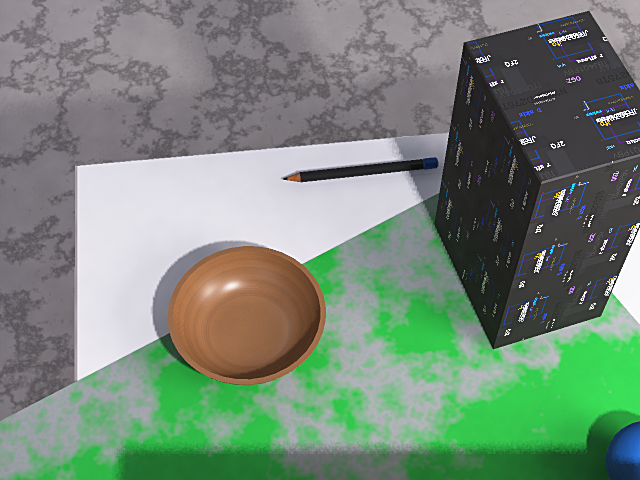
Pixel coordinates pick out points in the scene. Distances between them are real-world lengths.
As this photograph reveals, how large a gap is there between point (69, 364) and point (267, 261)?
769 mm

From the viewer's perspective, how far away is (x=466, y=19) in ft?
5.464

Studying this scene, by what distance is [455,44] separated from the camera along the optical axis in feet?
5.376

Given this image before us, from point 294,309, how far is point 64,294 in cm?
82.1

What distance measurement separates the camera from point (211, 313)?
2.121 feet

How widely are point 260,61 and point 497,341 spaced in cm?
105.1

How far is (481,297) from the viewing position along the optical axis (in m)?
0.634

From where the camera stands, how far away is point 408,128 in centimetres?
155.4

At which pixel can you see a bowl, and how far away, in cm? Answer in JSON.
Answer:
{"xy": [246, 315], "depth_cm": 64.7}

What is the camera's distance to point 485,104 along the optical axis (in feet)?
1.789

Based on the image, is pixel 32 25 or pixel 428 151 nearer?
pixel 428 151

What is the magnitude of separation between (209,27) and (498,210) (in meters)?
1.153

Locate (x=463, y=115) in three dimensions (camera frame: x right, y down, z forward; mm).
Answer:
(73, -64, 580)

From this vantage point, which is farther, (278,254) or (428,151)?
(428,151)

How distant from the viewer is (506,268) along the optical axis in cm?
58.0

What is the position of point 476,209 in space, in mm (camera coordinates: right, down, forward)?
(83, -16, 601)

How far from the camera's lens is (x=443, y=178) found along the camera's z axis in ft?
2.107
